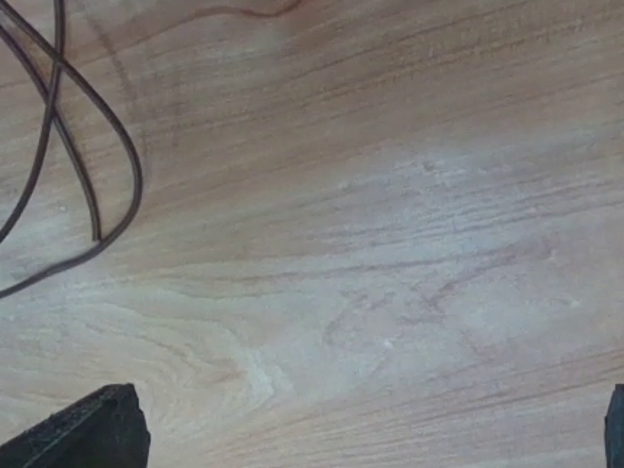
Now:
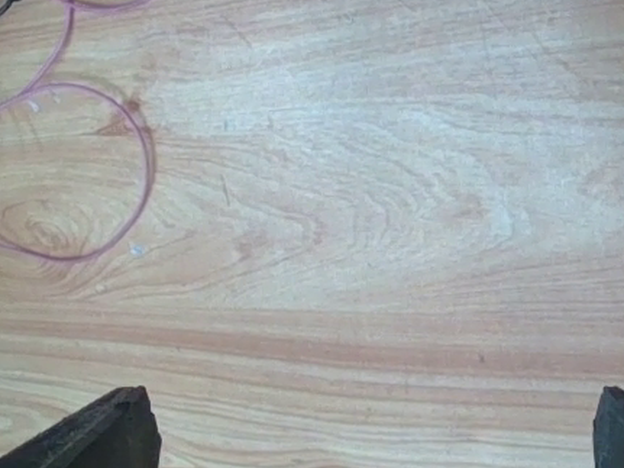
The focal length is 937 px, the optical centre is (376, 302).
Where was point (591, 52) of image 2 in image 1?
[299, 210]
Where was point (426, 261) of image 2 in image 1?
[200, 427]
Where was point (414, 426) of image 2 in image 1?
out of view
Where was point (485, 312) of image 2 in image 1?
out of view
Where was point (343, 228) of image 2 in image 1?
hidden
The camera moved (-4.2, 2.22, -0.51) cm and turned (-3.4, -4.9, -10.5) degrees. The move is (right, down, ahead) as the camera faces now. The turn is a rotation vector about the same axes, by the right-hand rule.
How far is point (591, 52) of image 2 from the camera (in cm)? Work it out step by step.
Same point in image 1: (299, 210)
Lens distortion: small
With the camera's turn undone = (299, 210) rotated by (3.4, 4.9, 10.5) degrees = (402, 149)
Shift in x = 402 - 591 = -189 px
Pixels from centre = 402 - 376 = 26 px
Depth = (focal length * move right - pixels from centre * move ahead) / shift = (937 * (-4.2) - 26 * (-0.51)) / (-189) = (-3935.4 - (-13.26)) / (-189) = -3922.14 / (-189) = 20.8 cm
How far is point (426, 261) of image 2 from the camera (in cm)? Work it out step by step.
Same point in image 1: (200, 427)
Lens distortion: small
With the camera's turn undone = (200, 427) rotated by (3.4, 4.9, 10.5) degrees = (268, 344)
Shift in x = 268 - 426 = -158 px
Pixels from centre = 268 - 376 = -108 px
Depth = (focal length * move right - pixels from centre * move ahead) / shift = (937 * (-4.2) - (-108) * (-0.51)) / (-158) = (-3935.4 - 55.08) / (-158) = -3990.48 / (-158) = 25.3 cm
